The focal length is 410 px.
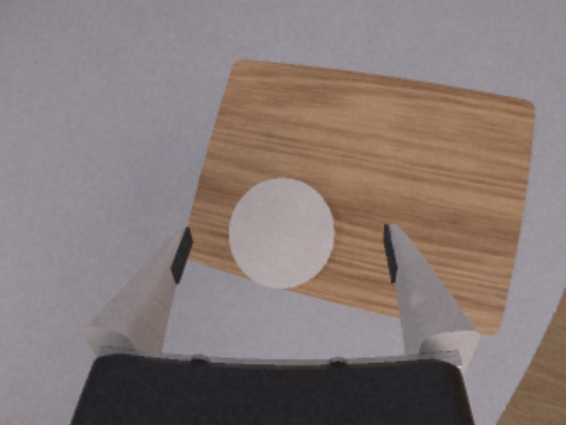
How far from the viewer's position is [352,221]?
13.71 inches

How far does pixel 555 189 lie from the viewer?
29.6 centimetres

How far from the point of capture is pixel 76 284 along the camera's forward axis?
0.44 meters

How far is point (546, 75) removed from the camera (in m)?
0.31

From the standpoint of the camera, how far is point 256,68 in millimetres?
394

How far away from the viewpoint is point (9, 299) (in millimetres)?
480

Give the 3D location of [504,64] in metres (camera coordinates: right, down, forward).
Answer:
(0.202, -0.132, 0.319)

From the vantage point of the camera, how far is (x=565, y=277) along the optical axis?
0.29 m

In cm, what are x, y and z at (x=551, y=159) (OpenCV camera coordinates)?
(23.1, -4.1, 29.9)

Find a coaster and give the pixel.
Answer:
[282, 233]

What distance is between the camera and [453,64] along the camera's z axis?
1.098 ft
